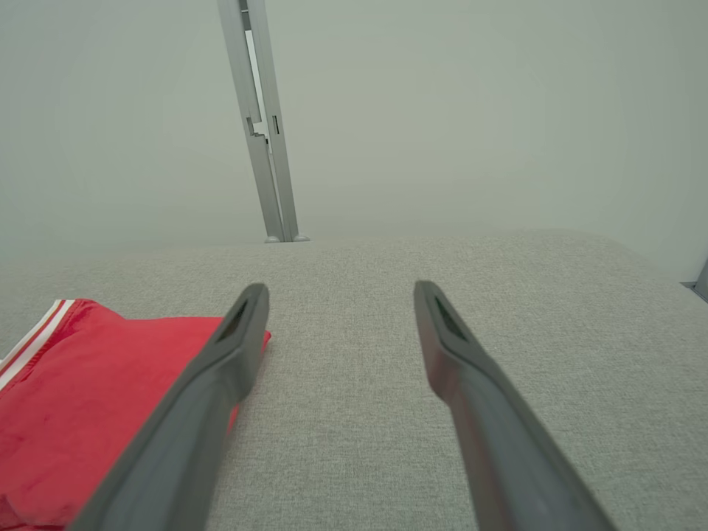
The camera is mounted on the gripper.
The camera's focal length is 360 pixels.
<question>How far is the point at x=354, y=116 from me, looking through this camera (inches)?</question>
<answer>28.0 inches</answer>
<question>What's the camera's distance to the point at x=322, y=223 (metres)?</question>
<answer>0.830 metres</answer>
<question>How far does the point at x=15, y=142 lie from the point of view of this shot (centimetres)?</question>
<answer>73.7 centimetres</answer>
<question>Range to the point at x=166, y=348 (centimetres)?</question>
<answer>29.1 centimetres</answer>
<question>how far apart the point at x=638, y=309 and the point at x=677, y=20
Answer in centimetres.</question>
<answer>59.7 centimetres</answer>
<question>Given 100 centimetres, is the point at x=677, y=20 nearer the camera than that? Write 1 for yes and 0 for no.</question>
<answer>1</answer>
